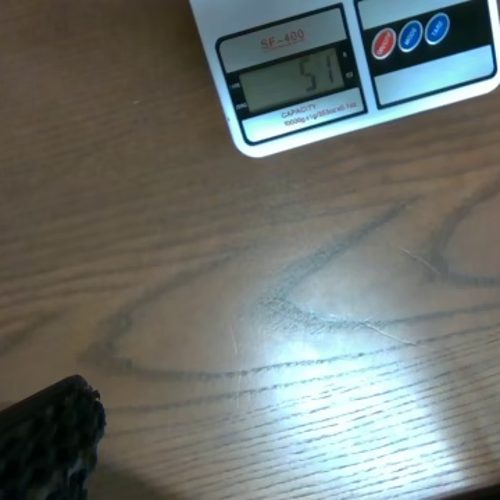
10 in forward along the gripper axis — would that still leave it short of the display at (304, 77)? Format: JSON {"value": false}
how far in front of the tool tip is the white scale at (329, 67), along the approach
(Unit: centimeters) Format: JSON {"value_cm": 18.1}
